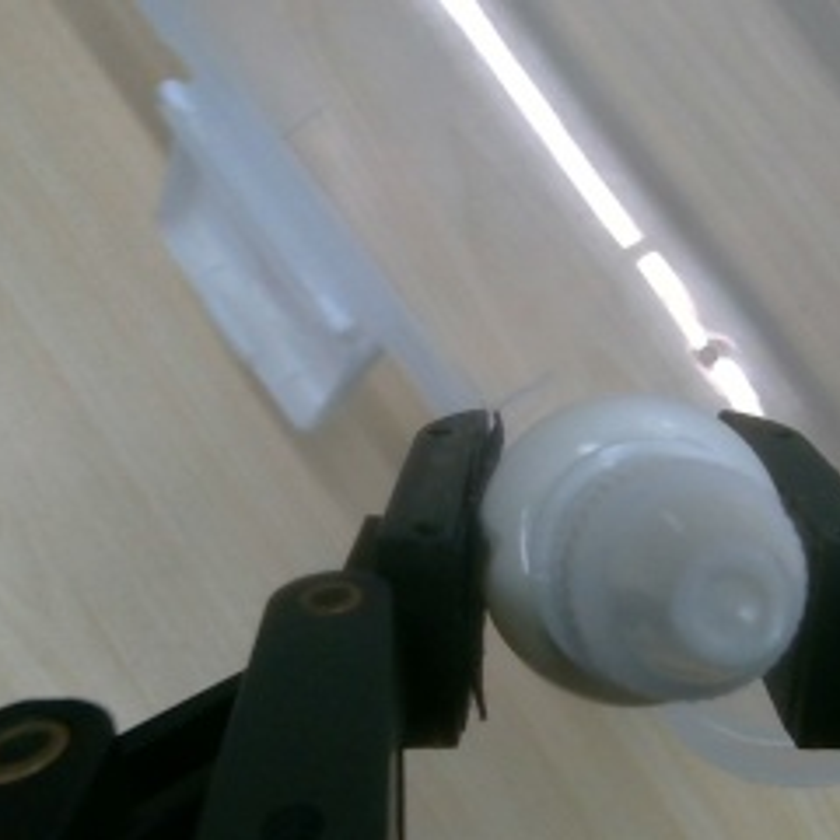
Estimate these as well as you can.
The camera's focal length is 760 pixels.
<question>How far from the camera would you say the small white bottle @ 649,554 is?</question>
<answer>Close to 7.0 centimeters.</answer>
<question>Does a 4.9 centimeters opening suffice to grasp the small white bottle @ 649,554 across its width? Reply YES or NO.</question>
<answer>YES</answer>
